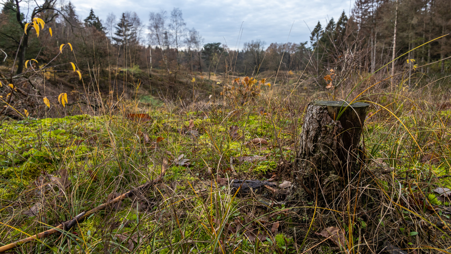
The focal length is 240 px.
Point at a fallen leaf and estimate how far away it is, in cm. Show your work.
Location: (334, 235)
Endpoints: (315, 232), (346, 242)
Apparent size = √((346 − 315)² + (242 − 232)²) = 33 px
Actual size ≈ 9.0 cm
Depth = focal length × actual size ÷ apparent size = 240 × 9.0 ÷ 33 = 65.5 cm
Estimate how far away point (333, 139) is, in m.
0.731
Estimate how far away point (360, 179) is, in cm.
74.4
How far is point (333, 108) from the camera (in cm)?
72.8
